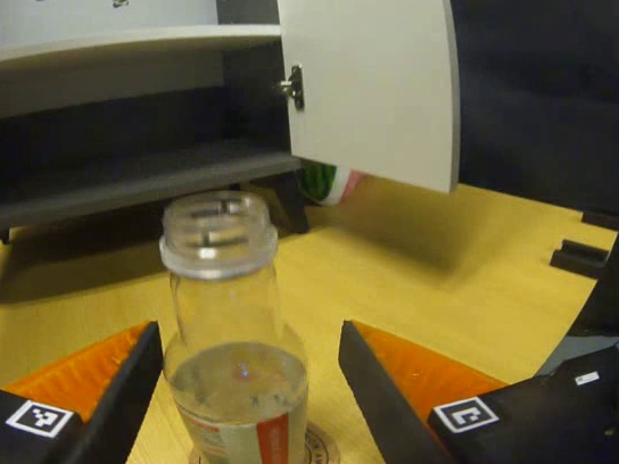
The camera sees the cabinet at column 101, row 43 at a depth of 26.9 cm.
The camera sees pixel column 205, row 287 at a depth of 10.6 cm.
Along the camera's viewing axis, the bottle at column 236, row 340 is 11.9 cm out.
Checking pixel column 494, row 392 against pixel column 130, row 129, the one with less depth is pixel column 494, row 392.
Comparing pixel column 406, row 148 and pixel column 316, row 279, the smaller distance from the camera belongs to pixel column 406, row 148.
